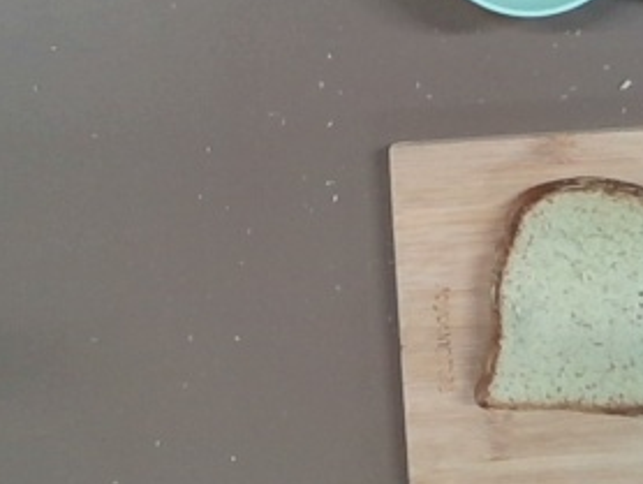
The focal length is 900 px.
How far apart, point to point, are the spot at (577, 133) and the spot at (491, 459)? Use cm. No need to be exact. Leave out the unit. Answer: 21
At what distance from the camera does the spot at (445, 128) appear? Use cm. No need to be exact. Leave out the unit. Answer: 53
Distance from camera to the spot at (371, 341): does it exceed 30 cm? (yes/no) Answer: Yes.
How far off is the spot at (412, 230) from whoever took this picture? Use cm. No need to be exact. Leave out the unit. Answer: 53
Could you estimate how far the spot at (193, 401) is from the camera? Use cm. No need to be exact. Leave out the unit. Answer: 58
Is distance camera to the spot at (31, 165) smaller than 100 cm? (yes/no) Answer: Yes.
